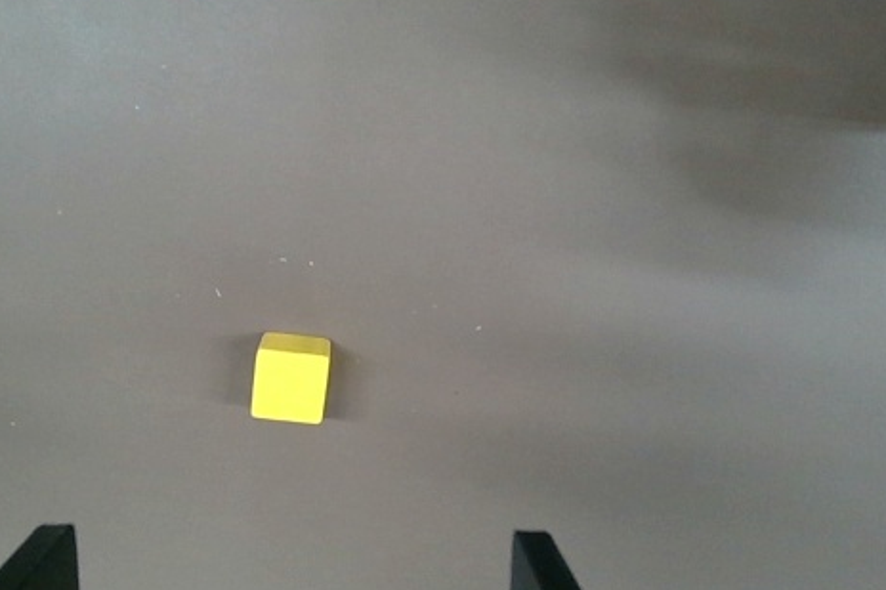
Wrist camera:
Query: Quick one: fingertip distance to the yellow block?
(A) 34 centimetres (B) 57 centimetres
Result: A
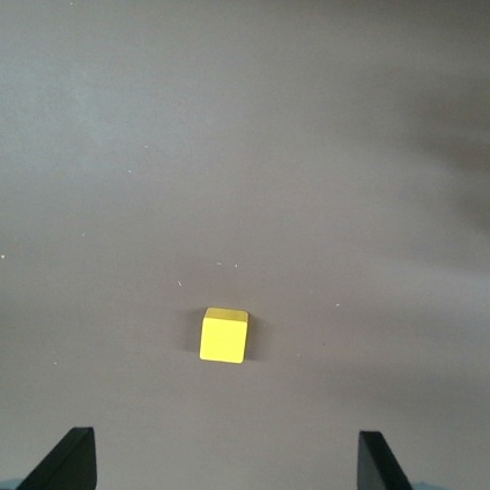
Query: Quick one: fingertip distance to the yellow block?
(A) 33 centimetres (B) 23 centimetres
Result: A
